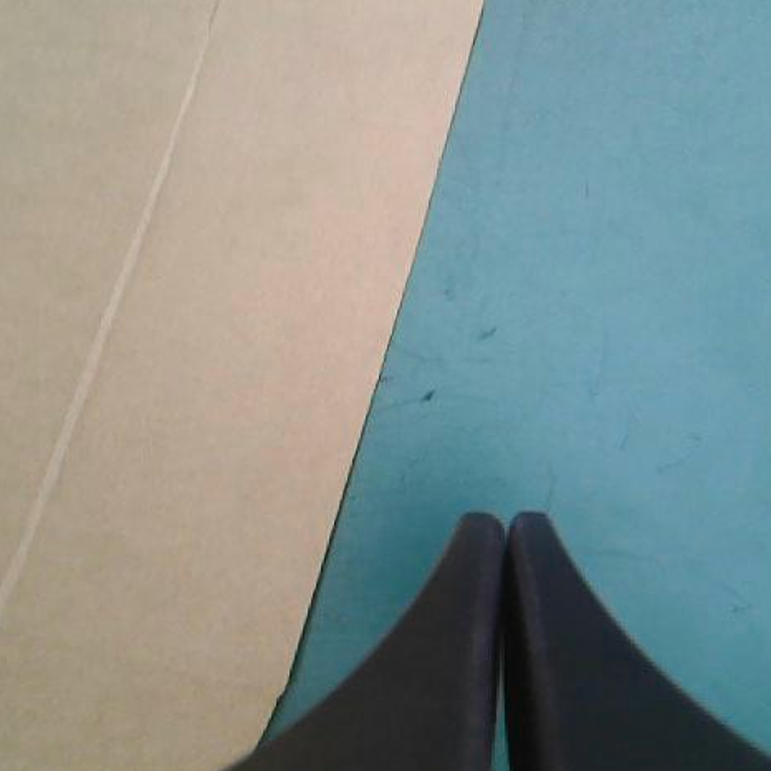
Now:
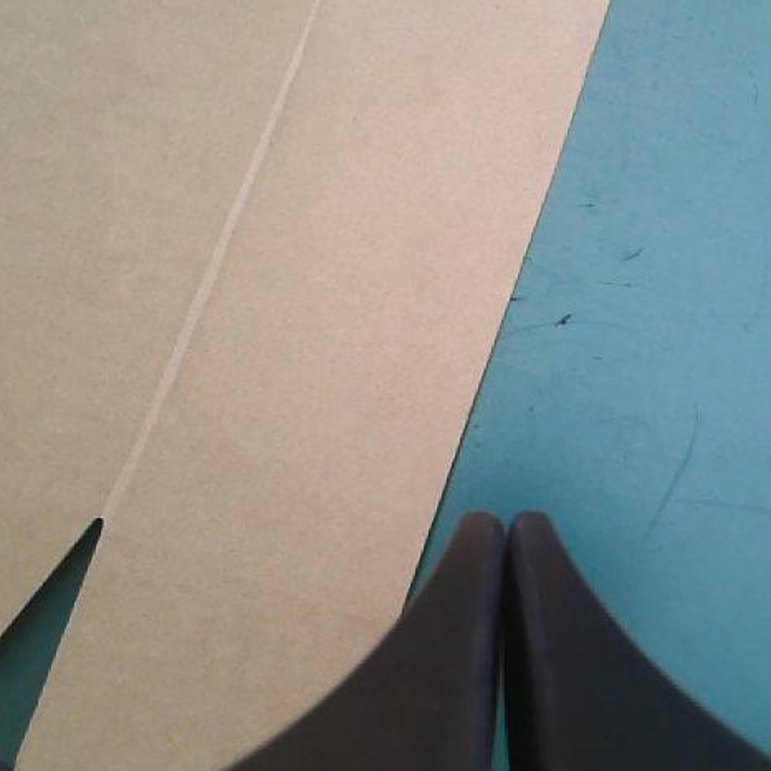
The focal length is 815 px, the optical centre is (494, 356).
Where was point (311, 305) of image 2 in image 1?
[190, 397]
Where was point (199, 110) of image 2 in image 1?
[72, 219]
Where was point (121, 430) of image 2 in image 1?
[7, 531]
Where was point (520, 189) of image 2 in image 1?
[382, 279]
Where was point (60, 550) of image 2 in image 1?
out of view
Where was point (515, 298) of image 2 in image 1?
[382, 379]
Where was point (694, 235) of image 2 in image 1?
[539, 313]
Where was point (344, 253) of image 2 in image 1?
[220, 347]
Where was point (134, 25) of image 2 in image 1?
[6, 142]
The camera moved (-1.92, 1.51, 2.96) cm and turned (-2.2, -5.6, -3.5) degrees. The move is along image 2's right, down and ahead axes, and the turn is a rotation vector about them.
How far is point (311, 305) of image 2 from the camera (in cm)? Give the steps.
Match in image 1: (190, 397)
Lens distortion: small
Without the rotation = (190, 397) rotated by (2.2, 5.6, 3.5) degrees = (277, 349)
Parallax in y = 349 - 305 = 44 px
Pixels from centre = 349 - 356 = -7 px
Depth = (focal length * move down - pixels from centre * move ahead) / parallax = (815 * 1.51 - (-7) * 2.96) / 44 = (1230.65 - (-20.72)) / 44 = 1251.37 / 44 = 28.4 cm
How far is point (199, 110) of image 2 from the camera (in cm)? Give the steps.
Match in image 1: (72, 219)
Lens distortion: small
Without the rotation = (72, 219) rotated by (2.2, 5.6, 3.5) degrees = (175, 171)
Parallax in y = 171 - 110 = 61 px
Pixels from centre = 171 - 356 = -185 px
Depth = (focal length * move down - pixels from centre * move ahead) / parallax = (815 * 1.51 - (-185) * 2.96) / 61 = (1230.65 - (-547.6)) / 61 = 1778.25 / 61 = 29.2 cm
